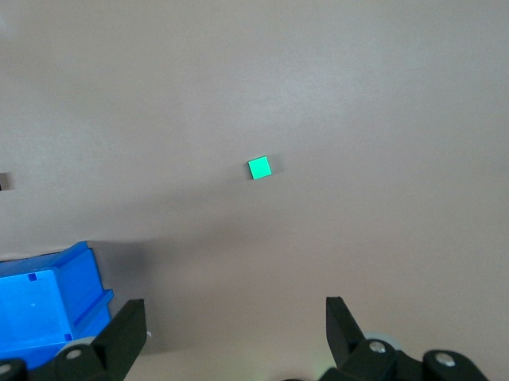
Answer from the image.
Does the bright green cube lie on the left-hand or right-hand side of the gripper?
right
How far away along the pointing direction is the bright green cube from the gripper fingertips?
42.4 cm
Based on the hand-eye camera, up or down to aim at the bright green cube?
up
